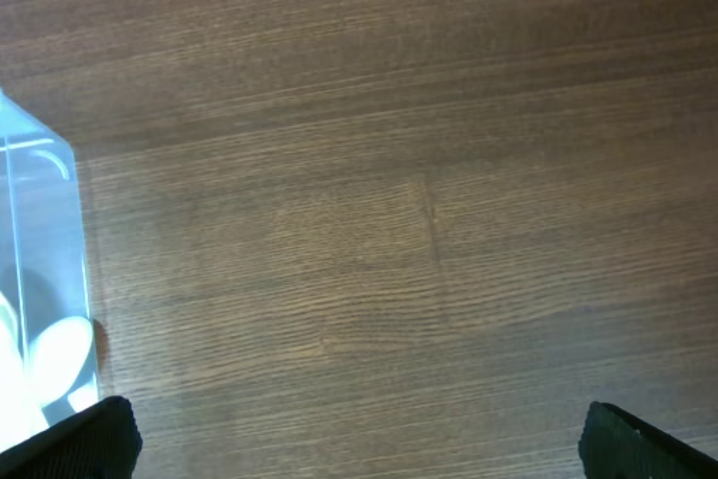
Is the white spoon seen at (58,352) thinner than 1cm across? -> no
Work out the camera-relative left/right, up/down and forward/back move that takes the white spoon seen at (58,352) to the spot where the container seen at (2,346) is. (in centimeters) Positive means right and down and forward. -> -2.4, -0.5, -1.0
